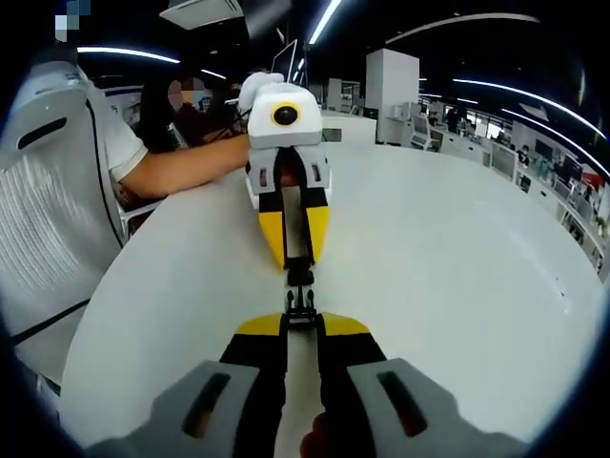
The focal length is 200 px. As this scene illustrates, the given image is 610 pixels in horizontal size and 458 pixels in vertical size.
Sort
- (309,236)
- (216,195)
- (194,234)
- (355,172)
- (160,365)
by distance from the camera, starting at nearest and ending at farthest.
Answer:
1. (160,365)
2. (309,236)
3. (194,234)
4. (216,195)
5. (355,172)

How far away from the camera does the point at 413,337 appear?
0.358 feet

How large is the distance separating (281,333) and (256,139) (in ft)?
0.610

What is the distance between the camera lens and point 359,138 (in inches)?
75.45

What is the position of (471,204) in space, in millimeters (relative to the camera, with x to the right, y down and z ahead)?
(312, -41, 276)

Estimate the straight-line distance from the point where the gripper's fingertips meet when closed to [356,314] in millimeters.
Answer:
28

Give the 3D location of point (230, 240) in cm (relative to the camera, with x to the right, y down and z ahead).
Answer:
(-7.8, 1.5, 20.2)

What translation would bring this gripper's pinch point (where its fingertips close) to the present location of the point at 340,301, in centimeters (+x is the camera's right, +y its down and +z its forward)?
(1.6, 0.0, 1.4)

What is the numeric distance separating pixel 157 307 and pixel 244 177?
280mm

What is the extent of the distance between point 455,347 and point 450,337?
0.033 ft

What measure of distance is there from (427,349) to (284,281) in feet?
0.405

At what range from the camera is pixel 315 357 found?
10.5 cm

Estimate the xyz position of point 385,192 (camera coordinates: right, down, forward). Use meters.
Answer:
(0.130, -0.055, 0.299)

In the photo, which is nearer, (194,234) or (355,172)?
(194,234)

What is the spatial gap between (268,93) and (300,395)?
9.48 inches

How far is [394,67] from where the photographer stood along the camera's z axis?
10.387 feet

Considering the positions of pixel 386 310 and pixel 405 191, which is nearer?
pixel 386 310

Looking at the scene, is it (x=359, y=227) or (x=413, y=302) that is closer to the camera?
(x=413, y=302)

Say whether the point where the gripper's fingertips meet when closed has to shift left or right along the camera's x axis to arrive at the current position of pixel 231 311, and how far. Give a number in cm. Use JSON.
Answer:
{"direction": "left", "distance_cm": 6.6}

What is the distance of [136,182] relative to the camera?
270mm

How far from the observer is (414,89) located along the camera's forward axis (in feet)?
11.130

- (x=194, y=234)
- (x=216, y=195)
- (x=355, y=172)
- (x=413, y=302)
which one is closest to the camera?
(x=413, y=302)

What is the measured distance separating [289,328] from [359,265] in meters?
0.085

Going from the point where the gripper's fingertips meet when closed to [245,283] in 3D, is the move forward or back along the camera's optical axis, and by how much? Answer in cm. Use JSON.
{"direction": "forward", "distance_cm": 2.7}

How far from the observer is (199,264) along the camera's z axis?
17.1 cm

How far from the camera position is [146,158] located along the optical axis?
0.894 feet

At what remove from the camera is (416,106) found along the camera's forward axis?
2986 millimetres
